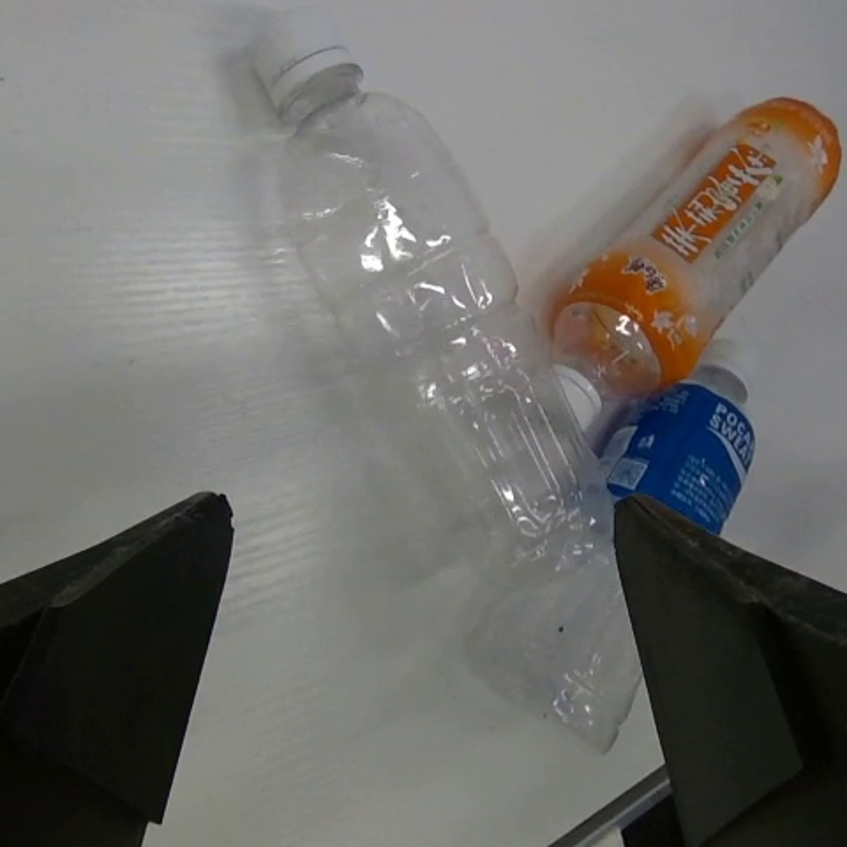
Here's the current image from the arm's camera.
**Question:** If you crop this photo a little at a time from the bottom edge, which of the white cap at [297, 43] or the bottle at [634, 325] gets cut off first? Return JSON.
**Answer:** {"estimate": "the bottle"}

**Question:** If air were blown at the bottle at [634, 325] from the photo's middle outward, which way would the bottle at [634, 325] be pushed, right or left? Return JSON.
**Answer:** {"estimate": "right"}

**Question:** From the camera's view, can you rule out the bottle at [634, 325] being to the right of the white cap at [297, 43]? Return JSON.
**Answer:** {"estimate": "no"}

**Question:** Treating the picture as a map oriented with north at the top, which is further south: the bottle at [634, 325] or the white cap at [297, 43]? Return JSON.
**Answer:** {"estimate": "the bottle"}

